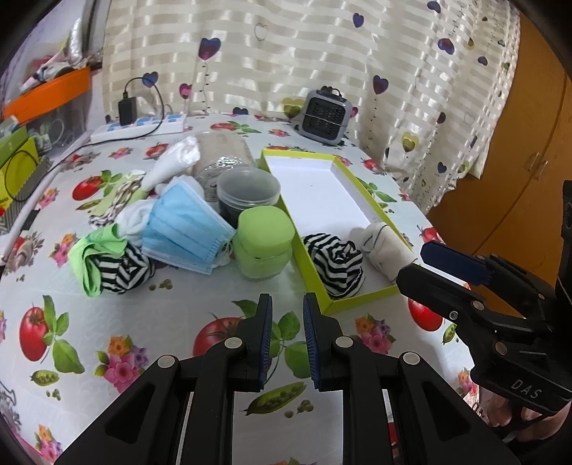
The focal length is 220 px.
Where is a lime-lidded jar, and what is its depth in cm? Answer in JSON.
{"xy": [265, 243], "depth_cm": 18.4}
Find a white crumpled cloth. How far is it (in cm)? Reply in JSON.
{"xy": [134, 222], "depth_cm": 18.9}
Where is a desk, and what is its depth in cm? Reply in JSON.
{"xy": [179, 315], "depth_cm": 18.0}
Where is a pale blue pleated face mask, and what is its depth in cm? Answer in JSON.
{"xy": [186, 229], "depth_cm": 18.9}
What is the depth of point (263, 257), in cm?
19.4
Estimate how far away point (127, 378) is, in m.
0.125
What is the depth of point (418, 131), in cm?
61.6
